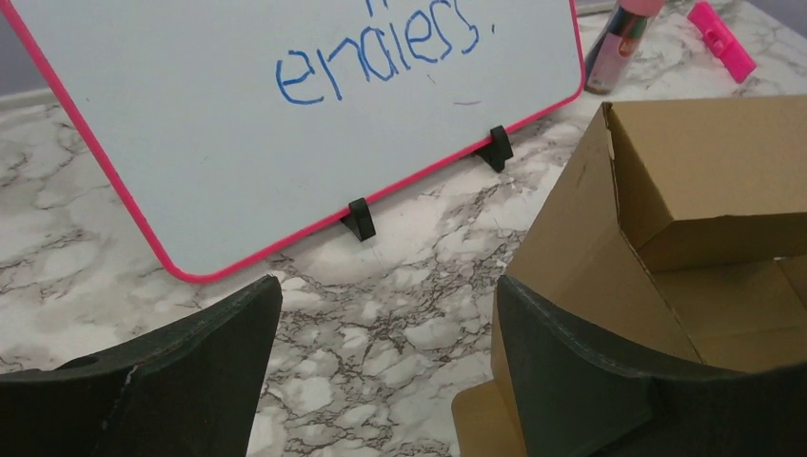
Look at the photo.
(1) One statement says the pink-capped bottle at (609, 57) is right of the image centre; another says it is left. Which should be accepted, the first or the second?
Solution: The first
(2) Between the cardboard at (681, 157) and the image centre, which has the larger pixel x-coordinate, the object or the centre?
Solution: The object
